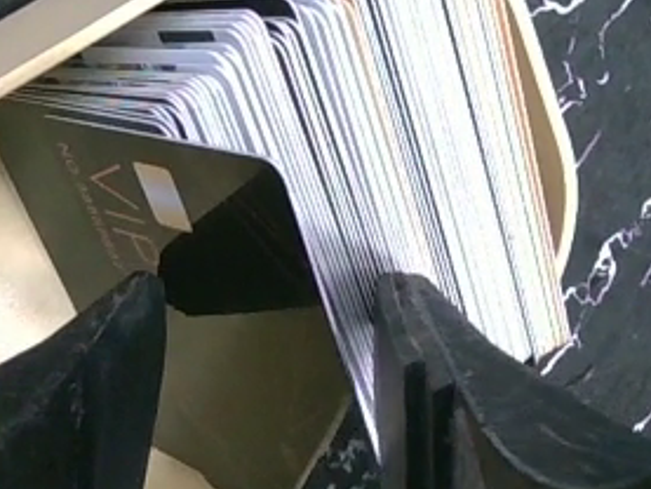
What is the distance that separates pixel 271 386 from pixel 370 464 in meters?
0.021

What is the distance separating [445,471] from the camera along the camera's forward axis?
8.2cm

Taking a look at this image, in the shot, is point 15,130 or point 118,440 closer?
point 118,440

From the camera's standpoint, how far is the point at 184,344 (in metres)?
0.168

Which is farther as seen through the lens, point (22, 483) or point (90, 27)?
point (90, 27)

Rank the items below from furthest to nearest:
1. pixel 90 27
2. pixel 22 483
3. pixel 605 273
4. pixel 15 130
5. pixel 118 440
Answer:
pixel 605 273 > pixel 15 130 > pixel 90 27 > pixel 118 440 > pixel 22 483

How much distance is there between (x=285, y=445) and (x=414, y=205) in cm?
5.0

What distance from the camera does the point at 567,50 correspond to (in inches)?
8.74

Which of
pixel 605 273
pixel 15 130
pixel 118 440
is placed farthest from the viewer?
pixel 605 273

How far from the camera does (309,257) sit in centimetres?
13.2

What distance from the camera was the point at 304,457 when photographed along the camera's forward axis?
160 millimetres

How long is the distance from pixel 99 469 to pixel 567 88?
0.545 ft

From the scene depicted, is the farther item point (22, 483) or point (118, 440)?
point (118, 440)

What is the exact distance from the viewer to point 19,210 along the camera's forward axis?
0.583 ft

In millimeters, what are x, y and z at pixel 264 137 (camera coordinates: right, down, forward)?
(-8, -15, 126)

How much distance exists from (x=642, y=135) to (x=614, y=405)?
0.275 feet

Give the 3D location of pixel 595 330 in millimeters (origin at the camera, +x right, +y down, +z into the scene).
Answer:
(76, 24, 262)

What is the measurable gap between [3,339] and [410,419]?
11.3cm

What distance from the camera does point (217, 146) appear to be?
12.7 centimetres

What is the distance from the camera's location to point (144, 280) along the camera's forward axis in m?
0.136

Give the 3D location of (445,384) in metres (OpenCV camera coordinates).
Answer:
(0.012, 0.014, 0.095)

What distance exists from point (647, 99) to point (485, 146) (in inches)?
4.45

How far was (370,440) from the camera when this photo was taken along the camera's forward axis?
0.146 m
